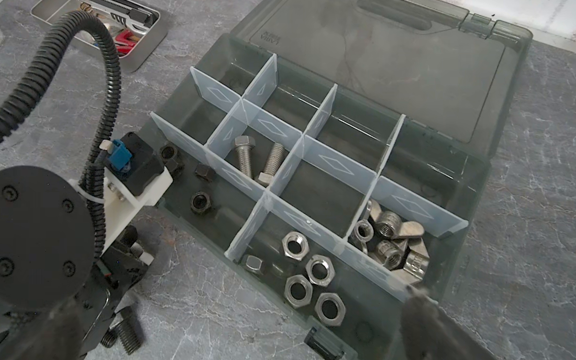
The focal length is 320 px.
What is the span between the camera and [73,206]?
0.147 meters

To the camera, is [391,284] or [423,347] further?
[391,284]

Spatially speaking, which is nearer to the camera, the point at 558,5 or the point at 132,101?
the point at 132,101

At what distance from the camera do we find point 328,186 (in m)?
0.349

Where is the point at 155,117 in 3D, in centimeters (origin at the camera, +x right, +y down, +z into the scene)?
(-13.5, -6.0, 31.1)

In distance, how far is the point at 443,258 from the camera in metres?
0.303

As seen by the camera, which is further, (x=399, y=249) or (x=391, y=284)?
(x=399, y=249)

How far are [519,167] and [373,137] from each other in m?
0.140

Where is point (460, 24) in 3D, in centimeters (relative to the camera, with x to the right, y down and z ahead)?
(20.9, -18.1, 42.0)

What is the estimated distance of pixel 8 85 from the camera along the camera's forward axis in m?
0.397

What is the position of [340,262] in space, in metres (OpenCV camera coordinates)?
(0.045, 0.068, 0.323)

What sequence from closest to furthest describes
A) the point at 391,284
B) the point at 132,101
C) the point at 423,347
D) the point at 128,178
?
the point at 423,347 → the point at 128,178 → the point at 391,284 → the point at 132,101

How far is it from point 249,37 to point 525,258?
14.03 inches

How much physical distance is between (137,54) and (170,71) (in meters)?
0.048

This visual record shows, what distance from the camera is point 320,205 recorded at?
342 millimetres

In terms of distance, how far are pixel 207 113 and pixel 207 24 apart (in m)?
0.150

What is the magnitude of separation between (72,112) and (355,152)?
0.357 meters

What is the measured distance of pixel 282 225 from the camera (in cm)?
33.2

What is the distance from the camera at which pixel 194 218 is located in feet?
1.092

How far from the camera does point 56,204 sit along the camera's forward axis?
139mm

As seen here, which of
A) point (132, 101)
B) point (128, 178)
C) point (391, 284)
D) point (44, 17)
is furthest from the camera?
point (44, 17)

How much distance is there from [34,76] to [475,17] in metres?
0.473

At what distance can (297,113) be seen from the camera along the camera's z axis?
0.378 metres
